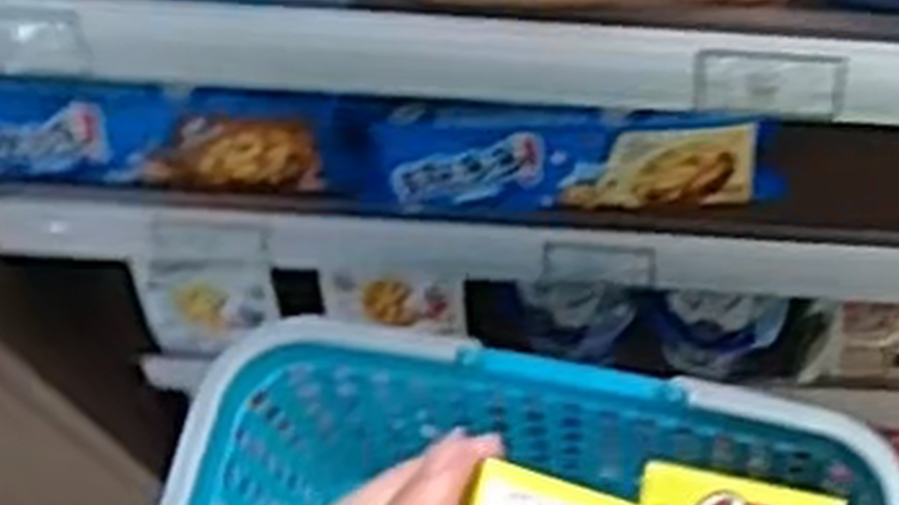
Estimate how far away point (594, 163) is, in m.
0.85
